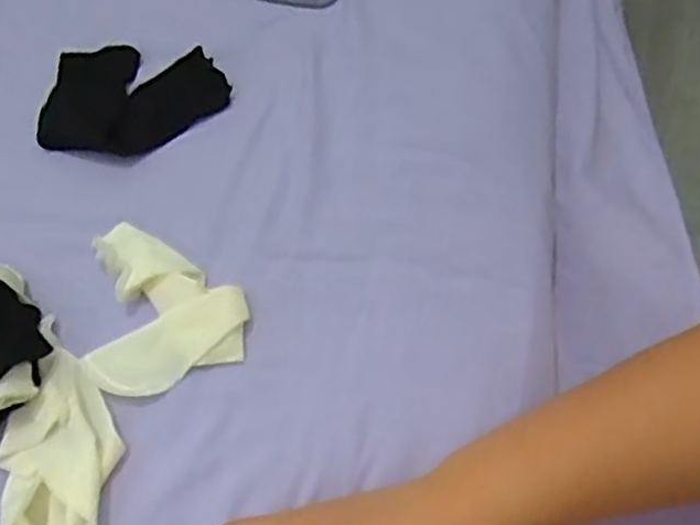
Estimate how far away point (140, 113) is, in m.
0.513
